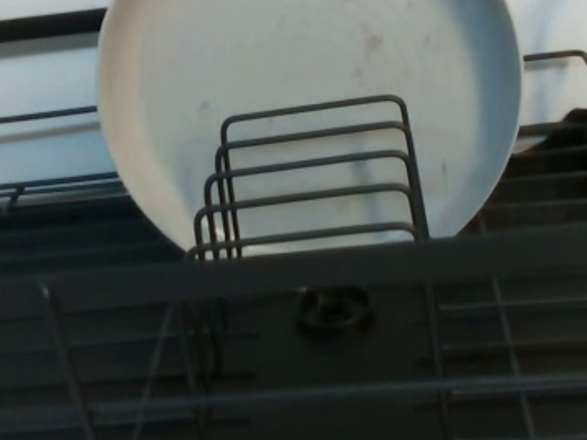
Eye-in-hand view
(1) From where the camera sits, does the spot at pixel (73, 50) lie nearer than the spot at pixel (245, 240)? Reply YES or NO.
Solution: NO.
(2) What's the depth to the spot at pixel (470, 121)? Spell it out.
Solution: Four hundred twenty-one millimetres.
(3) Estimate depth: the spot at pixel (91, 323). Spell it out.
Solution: Four hundred forty-seven millimetres.
